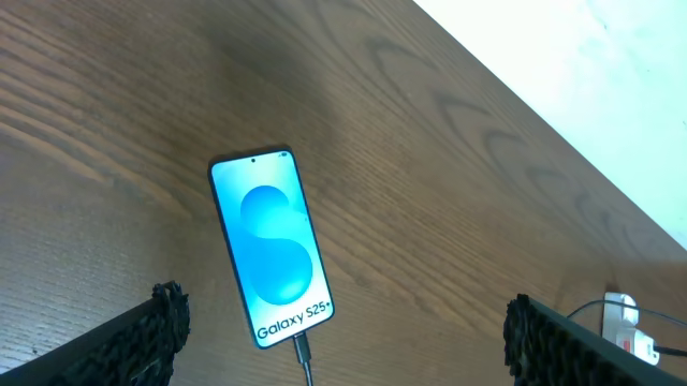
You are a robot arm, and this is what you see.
Distance of the point at (8,101) from the lens?
a) 5 centimeters
b) 46 centimeters
c) 22 centimeters
d) 11 centimeters
c
Need to know the nearer one: the point at (335,90) or the point at (497,293).
a) the point at (497,293)
b) the point at (335,90)
b
How far into the scene is the point at (611,333), counting from the camera?
a) 189 centimeters
b) 102 centimeters
c) 30 centimeters
d) 55 centimeters
d
What distance is the point at (557,343) from the camera at?
a) 8 centimeters
b) 2 centimeters
c) 4 centimeters
a
what is distance of the point at (642,40) to the camera
a) 20 centimeters
b) 40 centimeters
c) 79 centimeters
d) 159 centimeters
b
The point at (427,131): more than 70 centimeters from the lens or not?
a) Yes
b) No
b
I want to know how far the point at (8,101) is from the point at (497,293).
a) 24 centimeters
b) 50 centimeters
c) 11 centimeters
d) 107 centimeters
b
